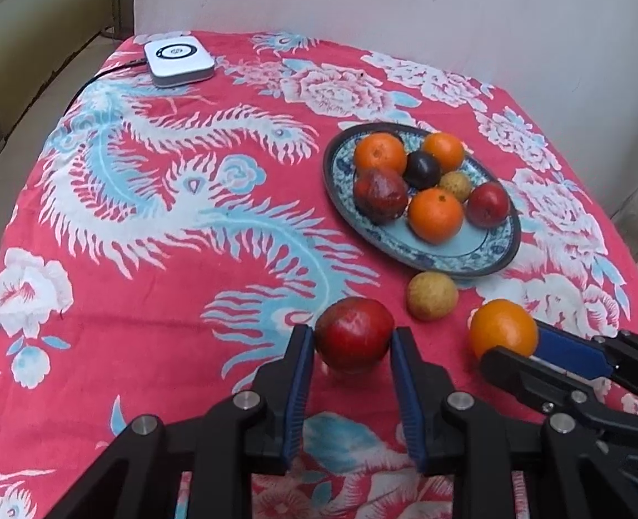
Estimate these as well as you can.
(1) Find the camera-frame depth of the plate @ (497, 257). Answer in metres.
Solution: About 0.197m.
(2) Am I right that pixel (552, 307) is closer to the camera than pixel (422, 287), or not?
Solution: No.
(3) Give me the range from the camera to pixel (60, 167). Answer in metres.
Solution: About 0.182m.
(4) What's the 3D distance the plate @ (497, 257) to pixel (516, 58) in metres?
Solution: About 0.414m.
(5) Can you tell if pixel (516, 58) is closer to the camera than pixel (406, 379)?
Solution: No.
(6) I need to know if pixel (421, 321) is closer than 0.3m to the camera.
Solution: Yes.
